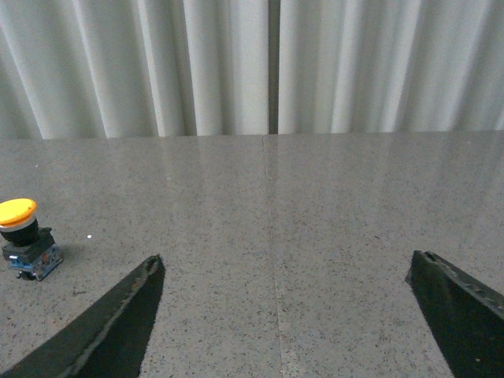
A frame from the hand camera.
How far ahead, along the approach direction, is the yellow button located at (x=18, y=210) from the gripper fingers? 16.6 centimetres
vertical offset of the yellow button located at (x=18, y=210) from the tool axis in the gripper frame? 9.0 centimetres down
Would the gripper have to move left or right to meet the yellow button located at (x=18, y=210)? left
